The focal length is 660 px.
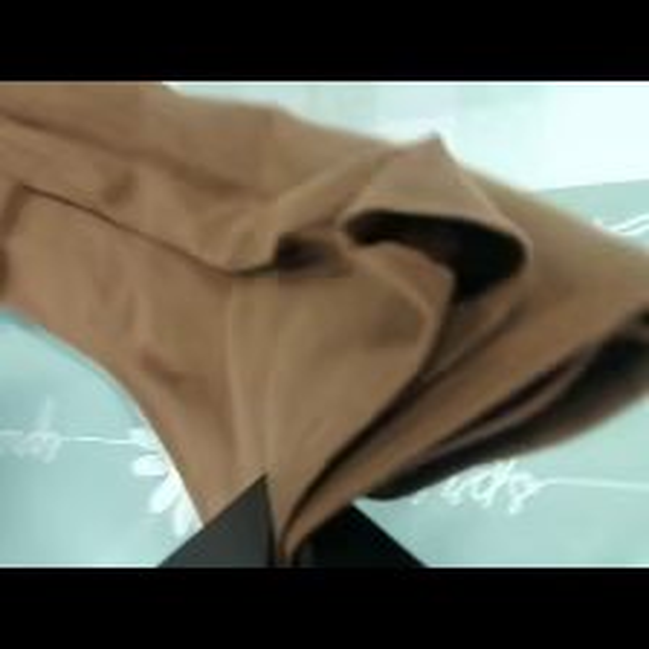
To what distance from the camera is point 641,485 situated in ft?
0.991

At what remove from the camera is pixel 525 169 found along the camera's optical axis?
0.315 meters

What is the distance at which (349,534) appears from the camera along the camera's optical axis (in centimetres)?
14.7

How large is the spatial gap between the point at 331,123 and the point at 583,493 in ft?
0.744

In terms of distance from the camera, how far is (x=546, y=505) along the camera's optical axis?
0.322 m

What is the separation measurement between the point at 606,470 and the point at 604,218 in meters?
0.116

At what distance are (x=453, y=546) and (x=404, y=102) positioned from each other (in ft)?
0.750

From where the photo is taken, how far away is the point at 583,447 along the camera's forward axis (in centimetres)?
31.2

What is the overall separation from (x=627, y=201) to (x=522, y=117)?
6.1 cm

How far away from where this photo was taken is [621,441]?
0.305 metres

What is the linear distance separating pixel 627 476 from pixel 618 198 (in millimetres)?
126

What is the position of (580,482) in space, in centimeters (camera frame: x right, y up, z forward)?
(14.1, -5.8, 31.4)

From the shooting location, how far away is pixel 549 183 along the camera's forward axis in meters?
0.311

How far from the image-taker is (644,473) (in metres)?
0.301

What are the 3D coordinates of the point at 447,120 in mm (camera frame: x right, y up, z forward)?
(82, 119, 329)

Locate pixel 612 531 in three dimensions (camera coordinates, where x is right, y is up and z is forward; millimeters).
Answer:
(154, -79, 309)

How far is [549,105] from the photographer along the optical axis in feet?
1.008

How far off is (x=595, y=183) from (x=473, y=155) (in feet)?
0.188
